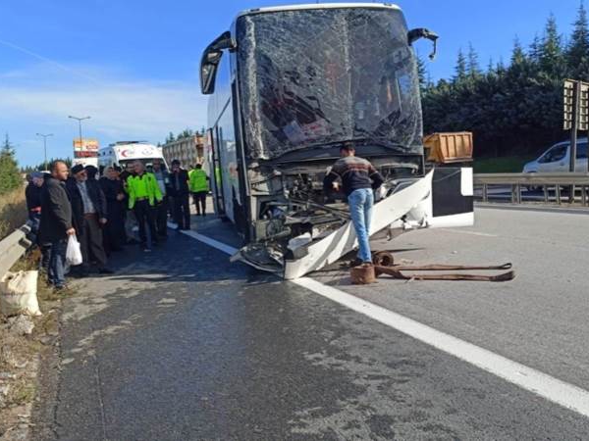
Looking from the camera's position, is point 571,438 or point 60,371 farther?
point 60,371

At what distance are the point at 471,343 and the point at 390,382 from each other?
1010 mm

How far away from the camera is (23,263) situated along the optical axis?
8430 millimetres

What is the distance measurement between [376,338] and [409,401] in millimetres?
1244

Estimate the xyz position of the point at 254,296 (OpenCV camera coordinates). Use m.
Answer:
(-0.45, 0.87, 6.69)

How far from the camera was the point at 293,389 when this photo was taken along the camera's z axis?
3.92 m

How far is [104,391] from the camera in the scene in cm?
406

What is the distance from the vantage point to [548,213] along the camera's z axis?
46.7ft

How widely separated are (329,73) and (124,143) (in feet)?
67.9

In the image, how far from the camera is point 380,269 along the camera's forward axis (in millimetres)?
7086

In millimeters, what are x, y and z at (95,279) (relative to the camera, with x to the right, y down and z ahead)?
(-2905, 868, 8492)

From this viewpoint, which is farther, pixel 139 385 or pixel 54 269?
pixel 54 269

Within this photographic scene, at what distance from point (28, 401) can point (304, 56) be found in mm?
5734

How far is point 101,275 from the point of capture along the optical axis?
8.80 meters

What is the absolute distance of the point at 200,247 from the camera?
11230 mm

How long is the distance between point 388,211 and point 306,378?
392cm

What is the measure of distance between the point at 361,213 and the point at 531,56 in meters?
54.4

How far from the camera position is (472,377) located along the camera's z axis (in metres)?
3.93

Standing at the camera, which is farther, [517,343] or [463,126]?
[463,126]

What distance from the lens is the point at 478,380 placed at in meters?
3.88

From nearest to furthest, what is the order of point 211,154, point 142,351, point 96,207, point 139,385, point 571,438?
point 571,438 < point 139,385 < point 142,351 < point 96,207 < point 211,154

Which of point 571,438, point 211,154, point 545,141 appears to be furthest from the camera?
point 545,141

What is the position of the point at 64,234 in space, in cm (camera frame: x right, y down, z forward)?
(-297, 18, 748)
